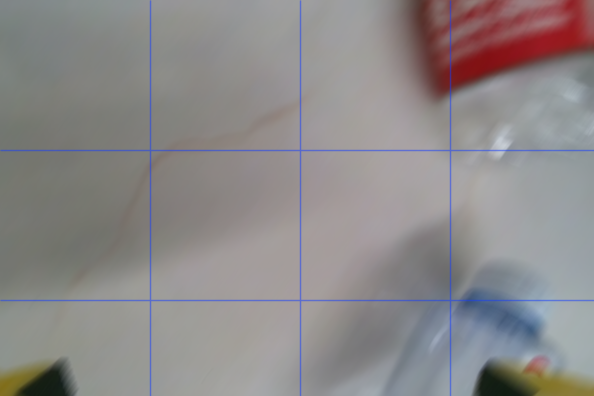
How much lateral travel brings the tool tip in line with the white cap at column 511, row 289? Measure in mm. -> 105mm right.
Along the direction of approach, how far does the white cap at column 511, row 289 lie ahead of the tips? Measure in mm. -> Roughly 79mm.
